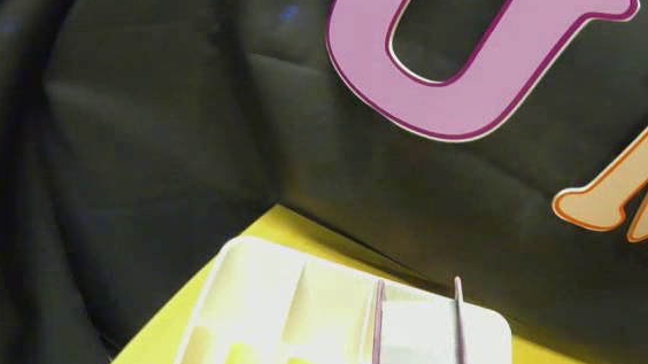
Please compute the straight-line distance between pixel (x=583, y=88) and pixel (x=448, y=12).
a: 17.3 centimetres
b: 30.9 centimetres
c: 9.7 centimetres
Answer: a
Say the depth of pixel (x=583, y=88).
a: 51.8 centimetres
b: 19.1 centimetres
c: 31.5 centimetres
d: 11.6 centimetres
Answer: c
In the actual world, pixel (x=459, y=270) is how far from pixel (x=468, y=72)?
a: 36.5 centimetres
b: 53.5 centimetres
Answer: a
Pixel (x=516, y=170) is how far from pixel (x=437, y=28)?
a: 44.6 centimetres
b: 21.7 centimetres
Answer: b
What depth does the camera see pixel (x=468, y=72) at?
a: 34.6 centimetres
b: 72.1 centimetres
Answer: a
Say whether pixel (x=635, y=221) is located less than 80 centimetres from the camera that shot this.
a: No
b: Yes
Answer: b
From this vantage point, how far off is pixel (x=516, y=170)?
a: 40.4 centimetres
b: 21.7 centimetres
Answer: a
